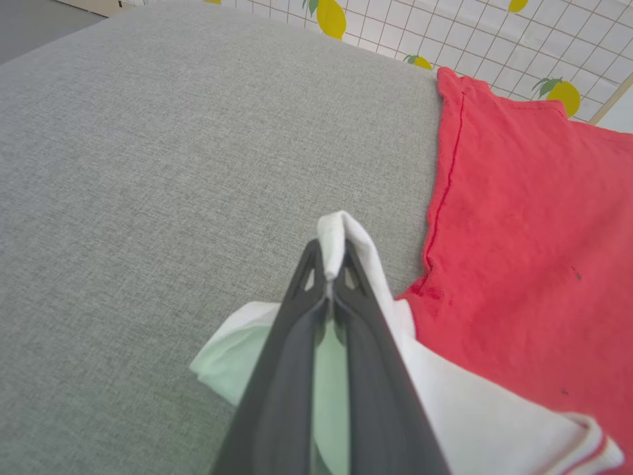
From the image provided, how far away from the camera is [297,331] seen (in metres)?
0.071

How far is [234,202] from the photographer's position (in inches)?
6.82

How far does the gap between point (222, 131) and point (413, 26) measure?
724 millimetres

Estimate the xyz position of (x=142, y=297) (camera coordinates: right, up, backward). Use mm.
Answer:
(-76, -26, -139)

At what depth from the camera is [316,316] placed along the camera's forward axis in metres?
0.077

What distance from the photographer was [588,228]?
0.204m

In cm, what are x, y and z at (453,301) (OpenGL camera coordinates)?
(6.4, -3.0, -15.0)

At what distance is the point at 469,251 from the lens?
0.561 feet

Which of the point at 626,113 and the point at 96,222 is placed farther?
the point at 626,113

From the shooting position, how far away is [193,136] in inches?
7.85

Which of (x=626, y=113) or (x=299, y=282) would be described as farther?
(x=626, y=113)

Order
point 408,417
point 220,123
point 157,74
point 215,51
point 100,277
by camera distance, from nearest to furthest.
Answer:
point 408,417 → point 100,277 → point 220,123 → point 157,74 → point 215,51

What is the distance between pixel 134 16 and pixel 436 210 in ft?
1.170

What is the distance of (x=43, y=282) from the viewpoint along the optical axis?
0.137 meters

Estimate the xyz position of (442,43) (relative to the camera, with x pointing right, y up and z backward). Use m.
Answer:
(0.296, 0.455, -0.724)

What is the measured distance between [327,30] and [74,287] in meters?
0.848

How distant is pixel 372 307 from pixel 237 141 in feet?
0.523

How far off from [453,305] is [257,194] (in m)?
0.115

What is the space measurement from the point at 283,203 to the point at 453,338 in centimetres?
10.7

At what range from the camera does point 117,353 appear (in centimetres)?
12.6

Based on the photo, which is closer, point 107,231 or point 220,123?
point 107,231

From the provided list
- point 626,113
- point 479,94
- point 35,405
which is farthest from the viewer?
point 626,113

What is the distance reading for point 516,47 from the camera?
2.220 ft
